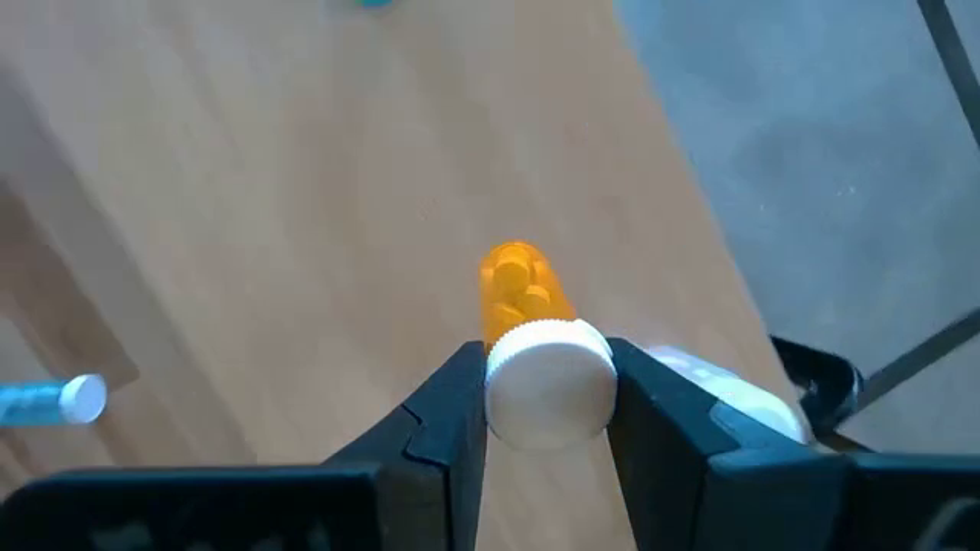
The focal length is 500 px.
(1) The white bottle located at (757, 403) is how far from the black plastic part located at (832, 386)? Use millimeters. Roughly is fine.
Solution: 221 mm
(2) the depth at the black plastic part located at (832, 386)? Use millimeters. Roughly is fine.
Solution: 334 mm
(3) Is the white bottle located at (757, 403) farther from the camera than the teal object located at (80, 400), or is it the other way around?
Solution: the teal object
